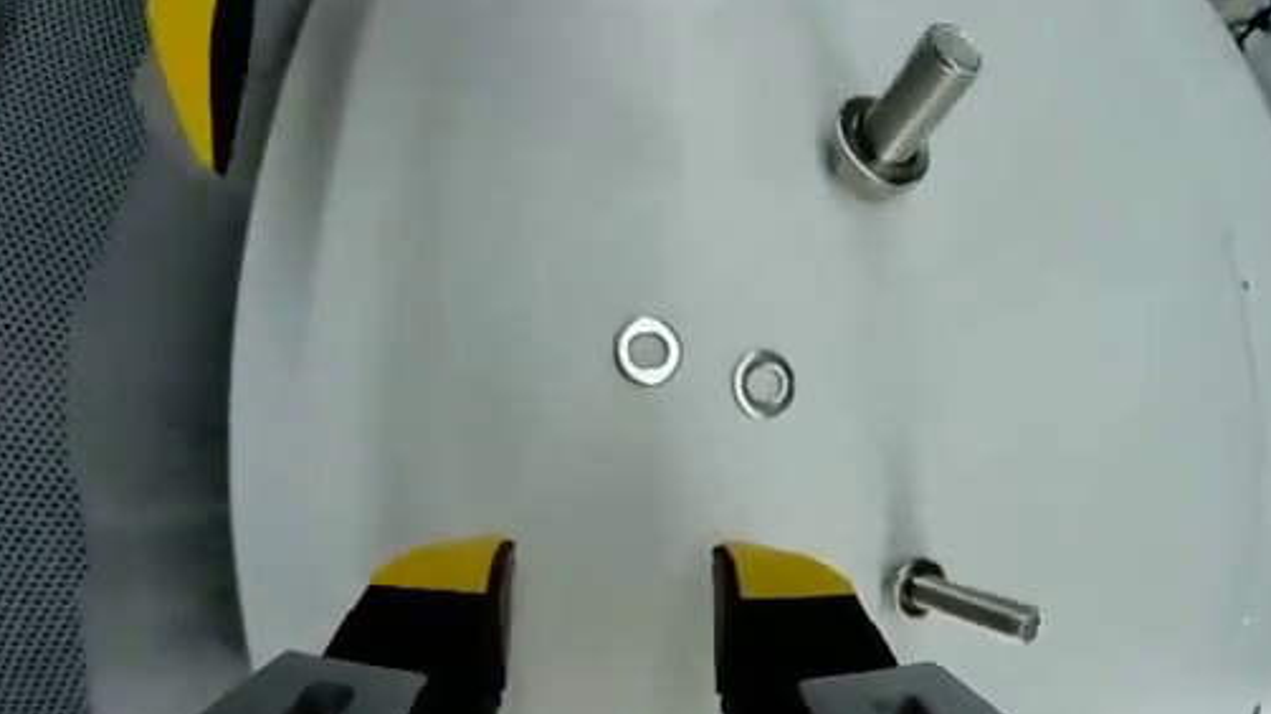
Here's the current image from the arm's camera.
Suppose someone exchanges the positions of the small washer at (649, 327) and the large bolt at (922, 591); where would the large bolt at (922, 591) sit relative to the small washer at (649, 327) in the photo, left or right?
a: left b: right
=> a
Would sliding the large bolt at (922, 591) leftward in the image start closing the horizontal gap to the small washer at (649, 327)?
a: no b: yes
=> b
